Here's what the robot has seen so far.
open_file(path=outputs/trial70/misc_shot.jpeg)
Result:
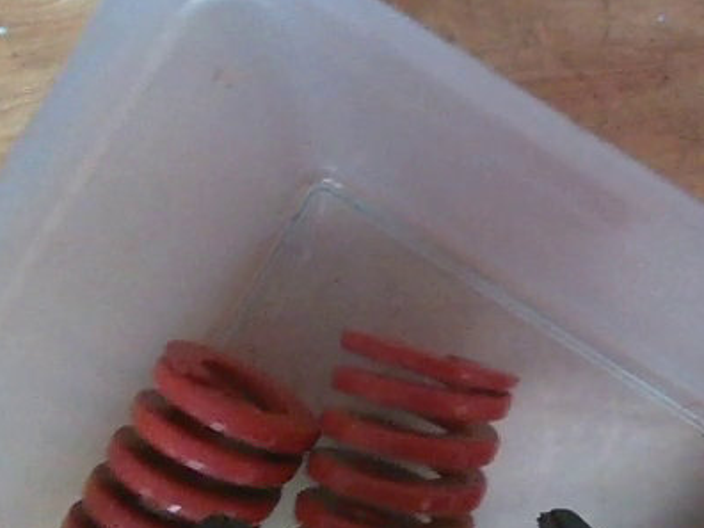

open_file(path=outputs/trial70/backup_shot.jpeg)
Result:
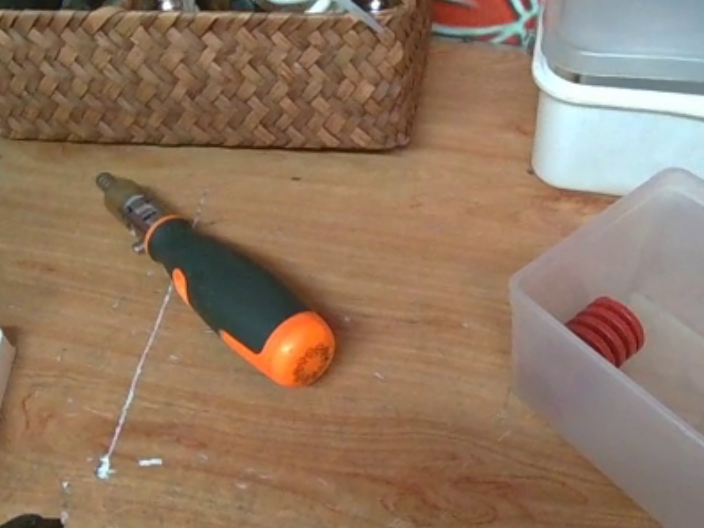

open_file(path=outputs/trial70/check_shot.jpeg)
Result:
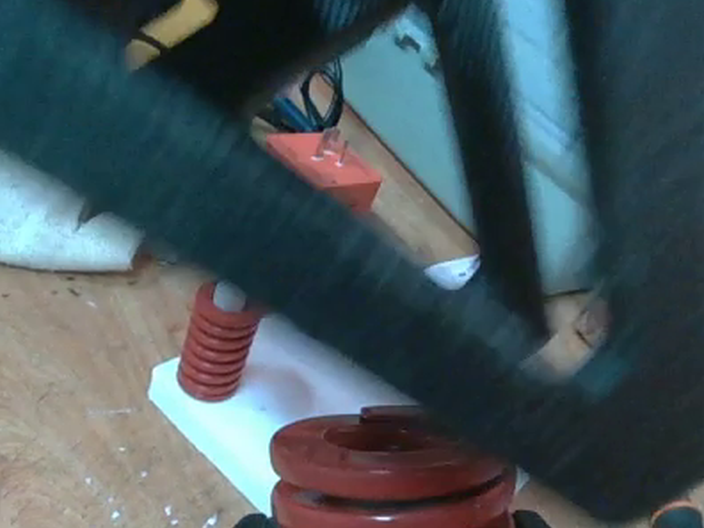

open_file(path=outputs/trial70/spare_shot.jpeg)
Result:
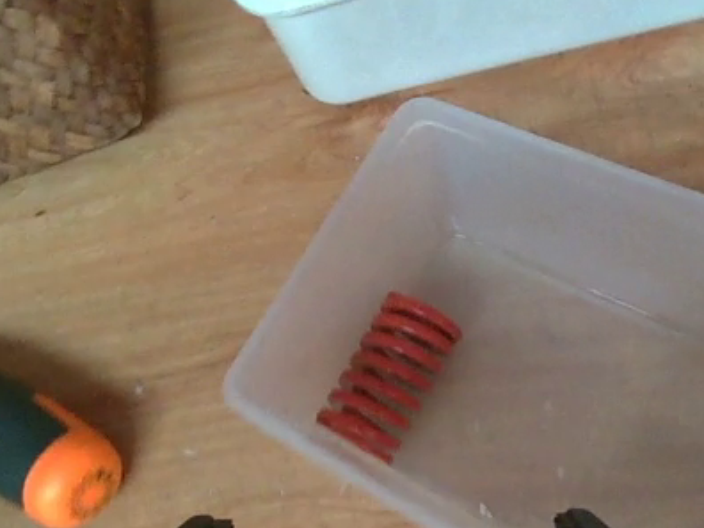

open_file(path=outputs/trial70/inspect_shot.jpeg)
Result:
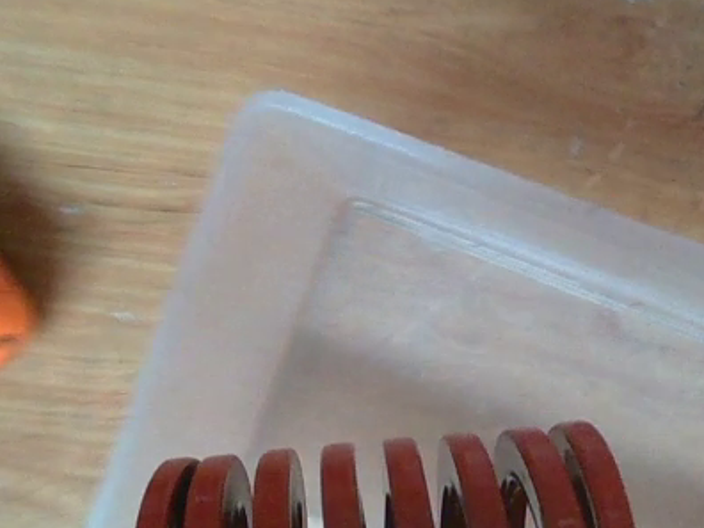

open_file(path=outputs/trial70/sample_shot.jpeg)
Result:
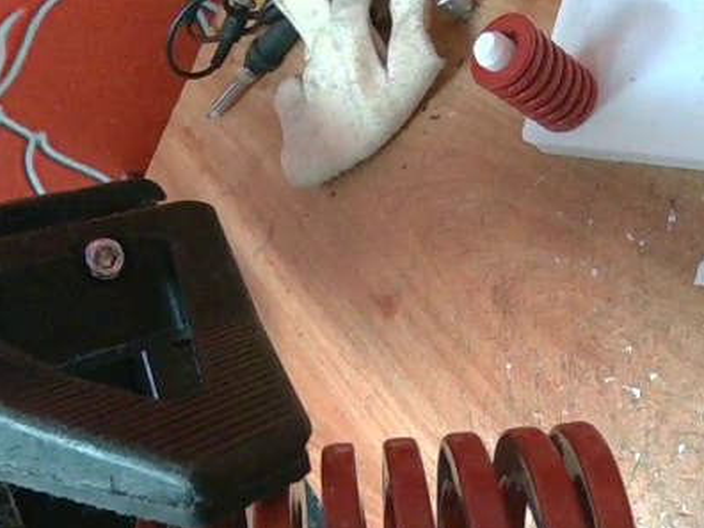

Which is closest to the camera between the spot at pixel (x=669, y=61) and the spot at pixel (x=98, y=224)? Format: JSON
{"estimate": "spot at pixel (x=98, y=224)"}
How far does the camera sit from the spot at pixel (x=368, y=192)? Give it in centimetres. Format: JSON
{"estimate_cm": 41.5}
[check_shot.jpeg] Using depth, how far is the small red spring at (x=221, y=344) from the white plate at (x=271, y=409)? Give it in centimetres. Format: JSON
{"estimate_cm": 4.5}
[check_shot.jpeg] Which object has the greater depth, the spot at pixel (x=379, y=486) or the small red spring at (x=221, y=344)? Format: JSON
{"estimate": "small red spring at (x=221, y=344)"}
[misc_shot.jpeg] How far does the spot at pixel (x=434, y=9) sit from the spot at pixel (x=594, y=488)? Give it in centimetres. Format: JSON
{"estimate_cm": 9.7}
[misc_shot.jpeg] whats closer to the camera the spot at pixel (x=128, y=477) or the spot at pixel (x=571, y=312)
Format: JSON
{"estimate": "spot at pixel (x=128, y=477)"}
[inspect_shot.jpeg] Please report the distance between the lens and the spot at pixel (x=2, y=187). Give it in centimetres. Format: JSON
{"estimate_cm": 21.9}
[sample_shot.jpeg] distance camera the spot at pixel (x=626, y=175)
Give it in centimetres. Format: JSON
{"estimate_cm": 29.1}
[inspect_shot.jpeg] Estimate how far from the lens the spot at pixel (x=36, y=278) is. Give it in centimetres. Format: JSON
{"estimate_cm": 21.6}
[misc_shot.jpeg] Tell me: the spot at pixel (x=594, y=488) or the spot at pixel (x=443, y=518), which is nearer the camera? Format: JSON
{"estimate": "spot at pixel (x=443, y=518)"}
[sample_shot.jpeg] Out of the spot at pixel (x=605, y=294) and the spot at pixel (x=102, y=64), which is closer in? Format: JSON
{"estimate": "spot at pixel (x=605, y=294)"}
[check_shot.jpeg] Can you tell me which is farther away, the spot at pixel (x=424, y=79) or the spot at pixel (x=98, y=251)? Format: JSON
{"estimate": "spot at pixel (x=424, y=79)"}
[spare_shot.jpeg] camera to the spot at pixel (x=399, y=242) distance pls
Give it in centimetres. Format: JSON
{"estimate_cm": 23.4}
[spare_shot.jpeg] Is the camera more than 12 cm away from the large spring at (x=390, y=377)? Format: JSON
{"estimate": true}
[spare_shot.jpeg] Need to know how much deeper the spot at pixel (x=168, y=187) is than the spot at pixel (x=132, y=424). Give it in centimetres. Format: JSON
{"estimate_cm": 4.6}
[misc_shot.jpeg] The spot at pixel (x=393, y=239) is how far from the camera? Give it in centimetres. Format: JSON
{"estimate_cm": 13.3}
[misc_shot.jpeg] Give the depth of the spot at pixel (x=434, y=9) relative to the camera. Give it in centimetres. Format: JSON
{"estimate_cm": 13.5}
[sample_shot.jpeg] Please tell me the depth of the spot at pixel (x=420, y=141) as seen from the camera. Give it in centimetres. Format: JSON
{"estimate_cm": 39.0}
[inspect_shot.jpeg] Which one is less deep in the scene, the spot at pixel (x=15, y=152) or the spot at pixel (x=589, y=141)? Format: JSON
{"estimate": "spot at pixel (x=589, y=141)"}
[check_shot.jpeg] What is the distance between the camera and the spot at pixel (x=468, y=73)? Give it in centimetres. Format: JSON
{"estimate_cm": 11.0}
